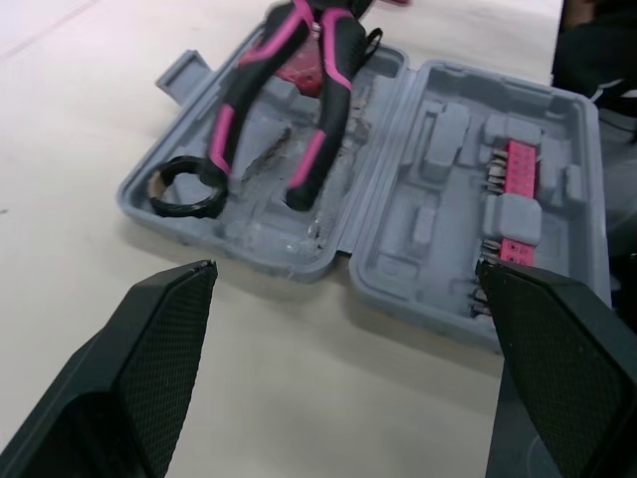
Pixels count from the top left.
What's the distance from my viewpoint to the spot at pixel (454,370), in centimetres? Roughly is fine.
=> Estimated at 18 centimetres.
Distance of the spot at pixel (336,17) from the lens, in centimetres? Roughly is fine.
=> Approximately 19 centimetres.
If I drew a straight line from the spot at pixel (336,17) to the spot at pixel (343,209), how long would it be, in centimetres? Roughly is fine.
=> About 10 centimetres, straight-line.
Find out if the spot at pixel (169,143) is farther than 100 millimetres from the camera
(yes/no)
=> yes
